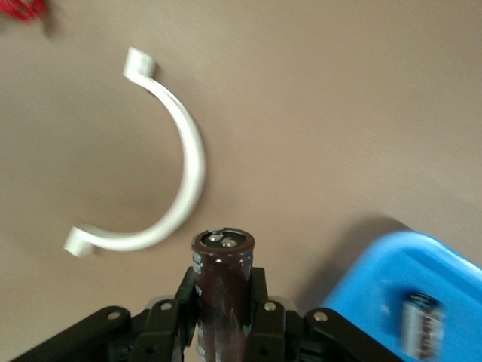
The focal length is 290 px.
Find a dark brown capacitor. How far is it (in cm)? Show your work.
Location: (224, 271)
Edge pixels: (198, 294), (250, 294)
Apparent size = 250 - 198 = 52 px
Real size: about 2.4 cm
Depth = focal length * real size / apparent size = 290 * 2.4 / 52 = 13.4 cm
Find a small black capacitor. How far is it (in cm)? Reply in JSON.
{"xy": [422, 323], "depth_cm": 23.6}
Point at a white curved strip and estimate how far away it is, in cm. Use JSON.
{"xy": [194, 167], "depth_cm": 25.3}
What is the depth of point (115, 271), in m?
0.302
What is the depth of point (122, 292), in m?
0.304
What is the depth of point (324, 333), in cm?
10.0
